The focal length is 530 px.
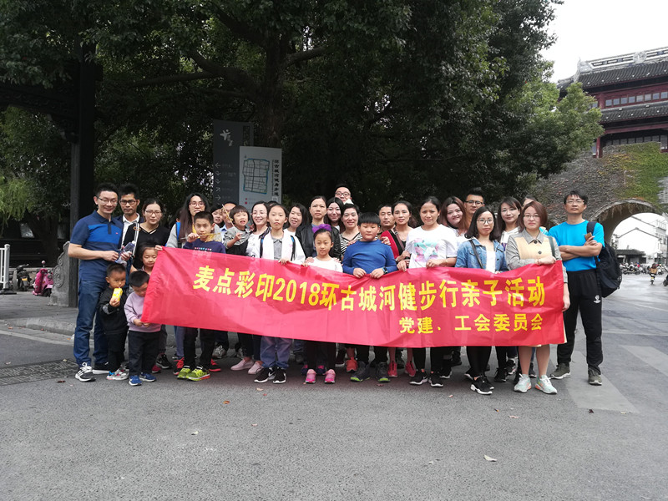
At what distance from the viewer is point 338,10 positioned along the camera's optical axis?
26.5 ft

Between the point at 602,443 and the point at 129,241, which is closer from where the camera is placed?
the point at 602,443

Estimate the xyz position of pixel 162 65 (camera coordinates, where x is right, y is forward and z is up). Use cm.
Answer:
(-397, 1223, 427)

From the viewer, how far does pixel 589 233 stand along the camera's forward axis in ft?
17.4

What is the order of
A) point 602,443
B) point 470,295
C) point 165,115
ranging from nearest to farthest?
1. point 602,443
2. point 470,295
3. point 165,115

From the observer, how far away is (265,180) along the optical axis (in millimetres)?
11172

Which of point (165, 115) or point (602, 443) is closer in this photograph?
point (602, 443)

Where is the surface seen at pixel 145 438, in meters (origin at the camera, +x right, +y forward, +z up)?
(-1.25, 3.50, -1.25)

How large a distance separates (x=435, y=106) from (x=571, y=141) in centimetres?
836

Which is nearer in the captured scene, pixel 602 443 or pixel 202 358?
pixel 602 443

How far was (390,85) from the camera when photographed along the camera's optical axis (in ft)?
42.9

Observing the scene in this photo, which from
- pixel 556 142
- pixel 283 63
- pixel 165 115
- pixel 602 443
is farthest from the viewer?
pixel 556 142

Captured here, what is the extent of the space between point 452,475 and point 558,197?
111 ft

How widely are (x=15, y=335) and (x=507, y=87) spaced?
45.3 ft

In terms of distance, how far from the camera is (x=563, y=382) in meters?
5.32

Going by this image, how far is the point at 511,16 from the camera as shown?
14.5 metres

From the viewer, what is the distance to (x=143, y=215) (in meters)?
5.71

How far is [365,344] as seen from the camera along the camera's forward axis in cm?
514

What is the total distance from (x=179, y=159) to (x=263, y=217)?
33.1ft

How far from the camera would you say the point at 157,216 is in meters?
5.60

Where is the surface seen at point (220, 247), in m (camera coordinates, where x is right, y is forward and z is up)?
(-1.20, 5.55, 0.03)

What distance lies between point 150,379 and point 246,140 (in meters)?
7.94

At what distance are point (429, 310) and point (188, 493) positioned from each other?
9.82 ft
